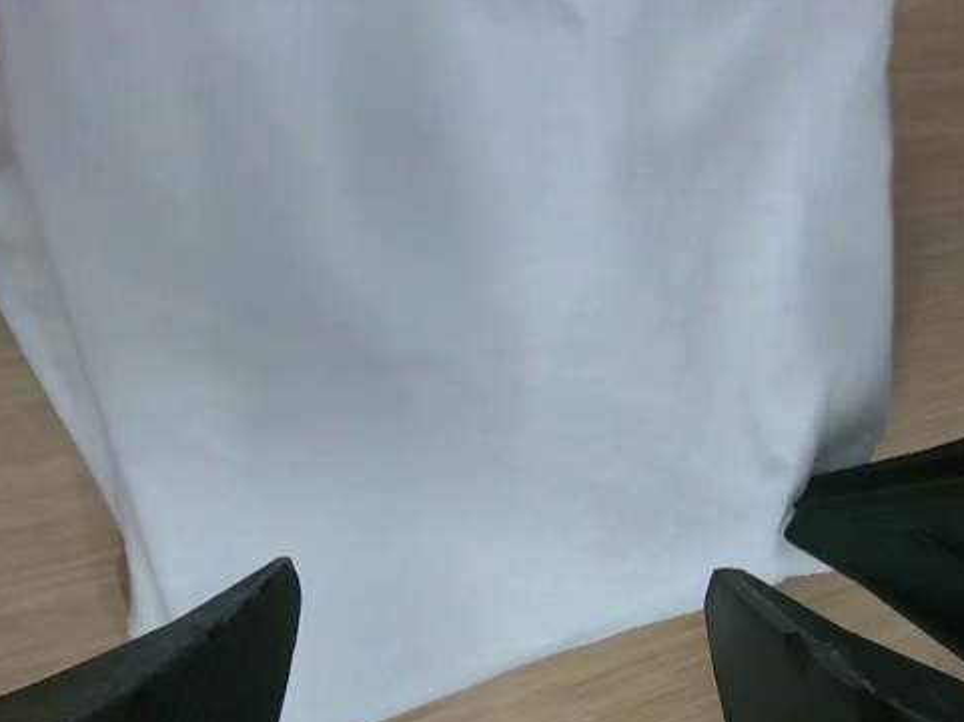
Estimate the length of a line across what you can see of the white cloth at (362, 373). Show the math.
Real size ≈ 25.4 cm
Edge pixels: (39, 373), (888, 373)
Apparent size = 888 − 39 = 849 px
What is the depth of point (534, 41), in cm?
19.1
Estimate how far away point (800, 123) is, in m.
0.220
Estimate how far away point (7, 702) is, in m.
0.082
